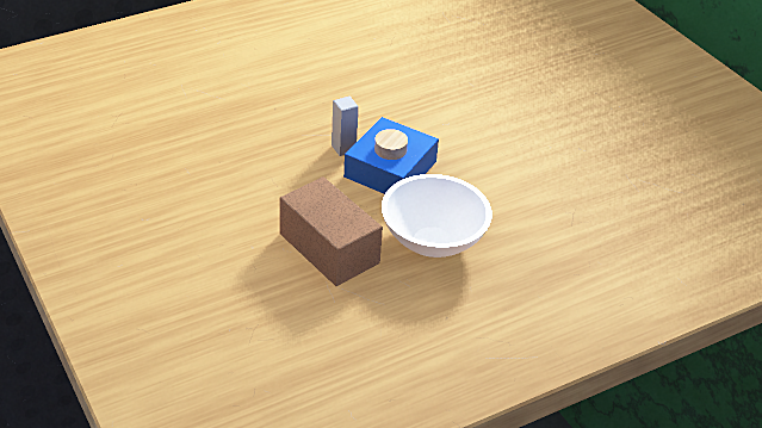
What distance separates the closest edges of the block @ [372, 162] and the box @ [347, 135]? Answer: 0.009 meters
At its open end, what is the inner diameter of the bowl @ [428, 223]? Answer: 0.084 meters
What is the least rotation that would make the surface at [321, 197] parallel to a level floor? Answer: 0 deg
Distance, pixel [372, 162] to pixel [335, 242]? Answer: 0.130 meters
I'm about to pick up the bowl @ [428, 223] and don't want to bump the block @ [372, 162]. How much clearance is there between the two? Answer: 0.014 meters
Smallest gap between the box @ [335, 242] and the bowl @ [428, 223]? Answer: 0.009 meters
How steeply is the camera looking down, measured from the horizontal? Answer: 42 deg
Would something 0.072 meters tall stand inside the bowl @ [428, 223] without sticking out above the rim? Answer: Nope
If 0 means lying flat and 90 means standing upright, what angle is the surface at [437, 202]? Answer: 51 deg
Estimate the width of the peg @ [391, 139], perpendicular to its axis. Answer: 0.030 meters
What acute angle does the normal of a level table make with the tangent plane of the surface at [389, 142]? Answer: 89 deg
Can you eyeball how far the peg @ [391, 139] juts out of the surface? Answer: 0.012 meters
